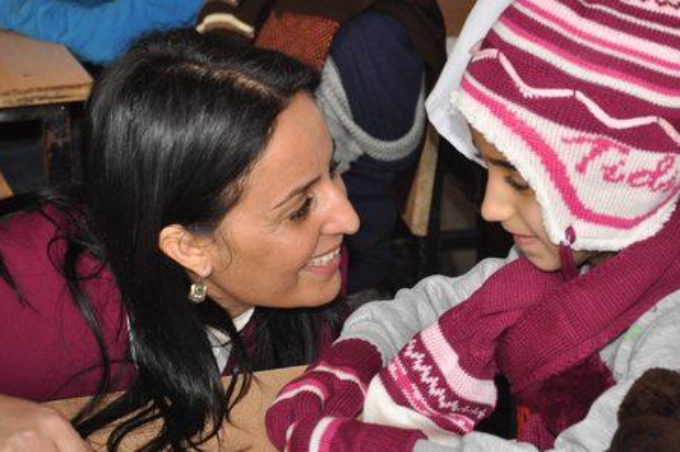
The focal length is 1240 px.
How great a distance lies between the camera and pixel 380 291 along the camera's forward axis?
3.41m

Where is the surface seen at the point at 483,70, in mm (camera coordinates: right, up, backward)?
(190, 206, -1639)

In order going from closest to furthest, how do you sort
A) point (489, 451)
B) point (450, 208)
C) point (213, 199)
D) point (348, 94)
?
point (489, 451), point (213, 199), point (348, 94), point (450, 208)

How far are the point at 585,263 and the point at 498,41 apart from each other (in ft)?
1.12

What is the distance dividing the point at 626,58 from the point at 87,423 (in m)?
0.80

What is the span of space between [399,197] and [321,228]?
1109 mm

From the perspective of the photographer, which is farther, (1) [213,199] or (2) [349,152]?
(2) [349,152]

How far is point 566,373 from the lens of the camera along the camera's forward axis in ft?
5.08

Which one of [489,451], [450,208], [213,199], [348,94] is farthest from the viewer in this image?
[450,208]

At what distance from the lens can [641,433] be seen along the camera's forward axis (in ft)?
4.02

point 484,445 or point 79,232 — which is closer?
point 484,445

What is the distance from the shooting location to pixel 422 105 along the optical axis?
265 centimetres

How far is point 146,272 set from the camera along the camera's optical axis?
173 centimetres

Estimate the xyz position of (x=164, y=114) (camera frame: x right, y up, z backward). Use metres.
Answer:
(-0.24, 0.15, -1.69)

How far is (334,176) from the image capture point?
188 cm

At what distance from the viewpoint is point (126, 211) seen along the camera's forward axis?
172 cm

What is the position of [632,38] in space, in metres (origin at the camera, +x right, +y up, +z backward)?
(0.36, 0.23, -1.52)

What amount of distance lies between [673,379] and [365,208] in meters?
1.36

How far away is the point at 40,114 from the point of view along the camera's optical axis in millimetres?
2676

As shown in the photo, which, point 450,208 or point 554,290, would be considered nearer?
point 554,290

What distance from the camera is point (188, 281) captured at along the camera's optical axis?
180 centimetres

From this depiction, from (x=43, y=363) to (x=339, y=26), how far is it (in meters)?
1.07

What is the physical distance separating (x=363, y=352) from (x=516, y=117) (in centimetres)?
37
